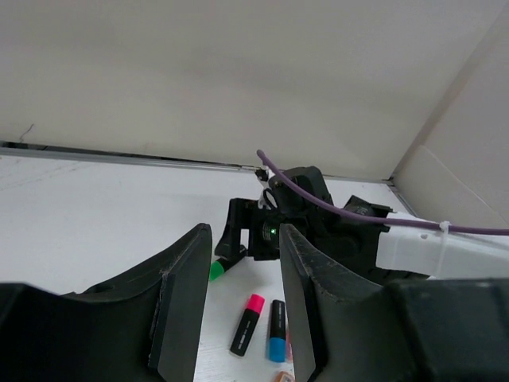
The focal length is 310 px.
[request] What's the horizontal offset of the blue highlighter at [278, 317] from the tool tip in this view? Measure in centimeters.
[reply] From here, 4.4 centimeters right.
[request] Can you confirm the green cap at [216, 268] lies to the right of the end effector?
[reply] no
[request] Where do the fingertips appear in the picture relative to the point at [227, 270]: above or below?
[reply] The fingertips appear above the point at [227, 270] in the picture.
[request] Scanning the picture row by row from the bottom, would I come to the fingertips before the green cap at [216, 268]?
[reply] No.
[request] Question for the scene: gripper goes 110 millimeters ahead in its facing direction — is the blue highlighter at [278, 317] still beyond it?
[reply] no
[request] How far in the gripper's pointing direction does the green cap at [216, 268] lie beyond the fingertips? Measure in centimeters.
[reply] Still 16.9 centimeters.
